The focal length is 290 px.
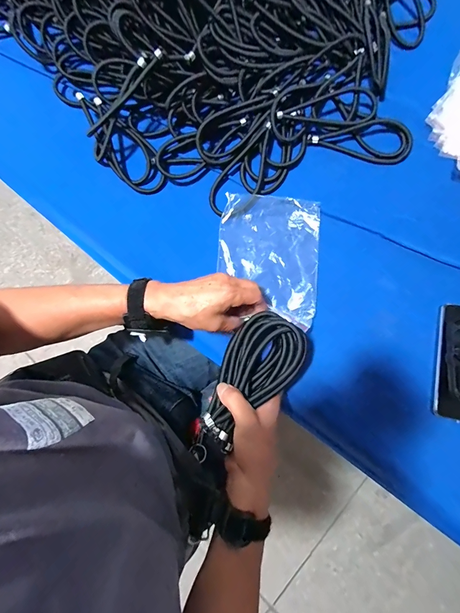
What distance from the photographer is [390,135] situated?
47.9 cm

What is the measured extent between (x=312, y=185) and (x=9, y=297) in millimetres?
467

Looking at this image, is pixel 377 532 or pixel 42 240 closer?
pixel 377 532

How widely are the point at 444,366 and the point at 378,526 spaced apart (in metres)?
0.95

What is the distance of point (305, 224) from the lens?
0.46m

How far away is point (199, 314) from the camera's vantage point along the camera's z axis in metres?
0.36

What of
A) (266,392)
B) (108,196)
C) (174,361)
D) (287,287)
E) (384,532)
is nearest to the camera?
(266,392)

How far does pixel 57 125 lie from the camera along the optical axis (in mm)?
677

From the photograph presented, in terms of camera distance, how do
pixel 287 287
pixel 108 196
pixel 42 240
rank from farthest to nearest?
pixel 42 240, pixel 108 196, pixel 287 287

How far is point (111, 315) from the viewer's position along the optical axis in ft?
1.19

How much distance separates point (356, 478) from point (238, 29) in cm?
128.3

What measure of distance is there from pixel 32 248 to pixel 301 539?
5.083ft

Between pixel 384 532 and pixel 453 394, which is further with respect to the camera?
pixel 384 532

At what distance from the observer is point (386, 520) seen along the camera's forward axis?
3.330ft

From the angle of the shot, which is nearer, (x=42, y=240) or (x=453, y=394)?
(x=453, y=394)

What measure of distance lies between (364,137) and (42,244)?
1.26 m

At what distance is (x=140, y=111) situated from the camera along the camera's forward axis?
1.633ft

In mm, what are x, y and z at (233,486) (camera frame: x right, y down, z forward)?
(4, 212, 343)

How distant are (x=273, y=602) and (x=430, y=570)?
1.760 feet

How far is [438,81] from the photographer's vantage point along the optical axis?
680 mm

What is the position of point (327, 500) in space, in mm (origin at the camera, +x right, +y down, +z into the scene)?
(347, 690, 1030)

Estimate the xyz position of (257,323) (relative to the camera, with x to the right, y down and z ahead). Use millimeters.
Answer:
(36, 22, 380)

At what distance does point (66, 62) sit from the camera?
0.51 meters
